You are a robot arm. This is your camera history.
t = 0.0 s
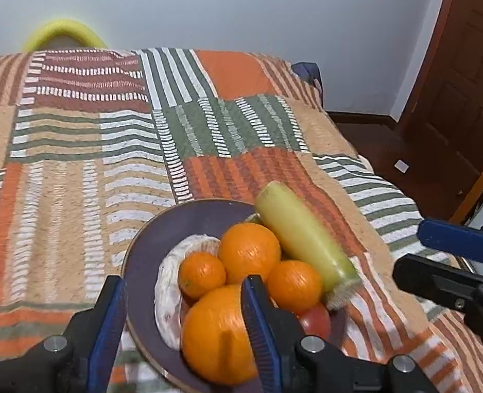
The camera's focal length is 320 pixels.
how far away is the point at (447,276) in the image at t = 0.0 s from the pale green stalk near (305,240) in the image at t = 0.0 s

126 millimetres

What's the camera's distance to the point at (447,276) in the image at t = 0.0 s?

119 millimetres

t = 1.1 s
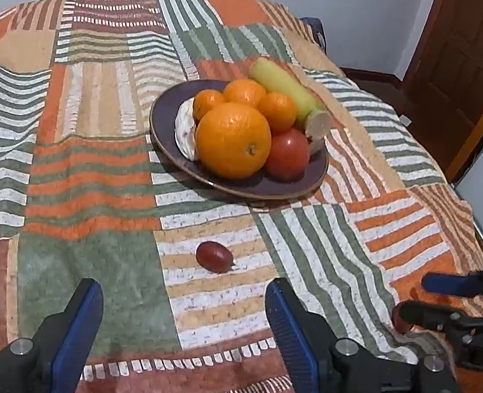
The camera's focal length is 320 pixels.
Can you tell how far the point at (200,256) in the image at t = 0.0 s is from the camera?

213 millimetres

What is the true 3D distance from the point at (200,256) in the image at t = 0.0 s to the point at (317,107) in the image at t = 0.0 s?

472 millimetres

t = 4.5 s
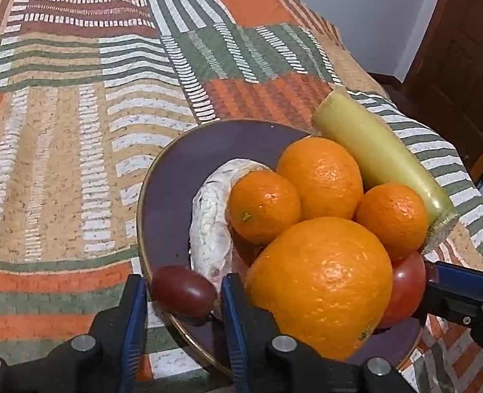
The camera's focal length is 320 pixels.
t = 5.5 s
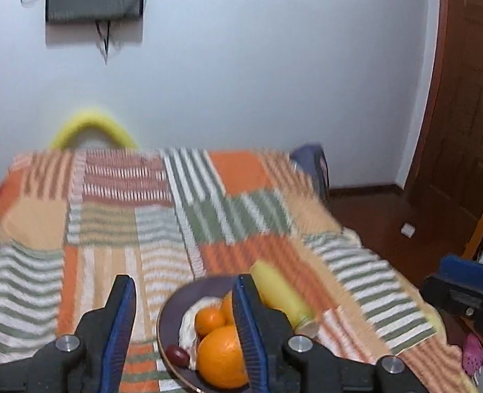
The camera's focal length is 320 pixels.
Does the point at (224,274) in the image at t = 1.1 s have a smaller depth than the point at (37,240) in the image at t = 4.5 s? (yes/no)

no

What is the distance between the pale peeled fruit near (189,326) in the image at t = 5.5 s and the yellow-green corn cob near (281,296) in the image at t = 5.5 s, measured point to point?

108 millimetres

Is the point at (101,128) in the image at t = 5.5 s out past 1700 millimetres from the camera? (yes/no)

no

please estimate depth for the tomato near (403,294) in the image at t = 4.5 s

143 millimetres

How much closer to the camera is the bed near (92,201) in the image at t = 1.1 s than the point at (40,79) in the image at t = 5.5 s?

835 millimetres

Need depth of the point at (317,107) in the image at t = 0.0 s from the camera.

593 millimetres

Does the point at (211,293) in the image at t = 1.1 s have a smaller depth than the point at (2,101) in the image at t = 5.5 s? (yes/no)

yes

